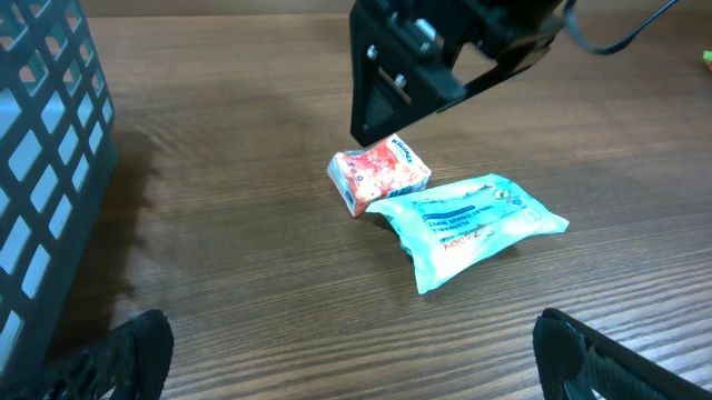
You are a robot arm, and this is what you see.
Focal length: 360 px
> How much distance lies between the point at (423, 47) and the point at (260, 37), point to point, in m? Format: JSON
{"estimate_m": 0.399}
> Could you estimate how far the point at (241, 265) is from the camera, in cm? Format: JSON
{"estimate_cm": 25.4}
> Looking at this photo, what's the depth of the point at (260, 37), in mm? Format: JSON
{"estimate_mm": 490}
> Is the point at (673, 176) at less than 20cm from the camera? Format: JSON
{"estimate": false}
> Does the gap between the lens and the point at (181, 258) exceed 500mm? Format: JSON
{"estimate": false}
